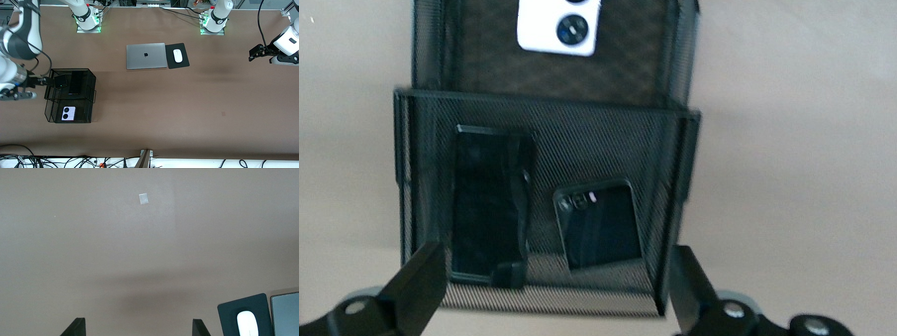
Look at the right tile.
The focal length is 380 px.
[request] distance gripper fingertips→the small squarish black phone @ (599, 224), in millimetres? No need to be exact.
[reply] 192
[request] Determine the axial distance between the fingertips and the pale lilac phone @ (561, 5). In millimetres, please. No need to be exact.
[reply] 219
[request] Determine the vertical component, in the gripper camera image, of the pale lilac phone @ (561, 5)'s offset from the gripper's pointing line. In millimetres, please. No need to be exact. Use signs: + is up.
[reply] 139
